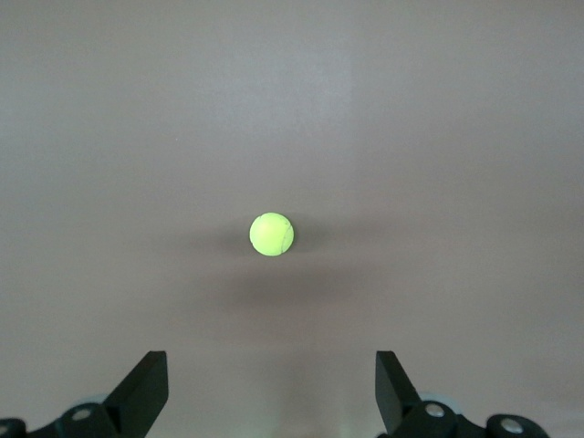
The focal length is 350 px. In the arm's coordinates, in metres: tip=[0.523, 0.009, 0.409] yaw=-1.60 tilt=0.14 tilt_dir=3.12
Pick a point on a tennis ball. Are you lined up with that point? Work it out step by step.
Tennis ball: pixel (270, 232)
Going straight down, the gripper lands at: (287, 204)
Gap right in the image ≈ -0.026 m
Gap up in the image ≈ -0.033 m
Image right, in the arm's axes = (cos(yaw), sin(yaw)) = (cos(-1.60), sin(-1.60)) = (-0.029, -1.000)
Image up, in the arm's axes = (-sin(yaw), cos(yaw)) = (1.000, -0.029)
Move = gap right × image right + gap up × image up = -0.026 × (-0.029, -1.000) + (-0.033) × (1.000, -0.029) = (-0.032, 0.027) m
New position = tip + move = (0.523, 0.009) + (-0.032, 0.027) = (0.491, 0.036) m
Distance to move = √((-0.032)² + 0.027²) = 0.042 m
Lined up (within 0.02 m)? 0.042 ≥ 0.02, so no
